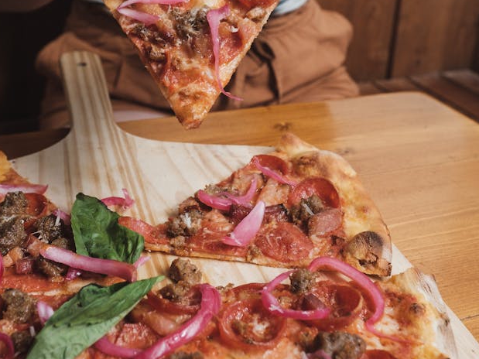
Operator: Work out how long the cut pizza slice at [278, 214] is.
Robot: 14.5 centimeters, roughly.
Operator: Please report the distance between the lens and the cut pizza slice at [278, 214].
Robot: Roughly 55.8 centimeters from the viewpoint.
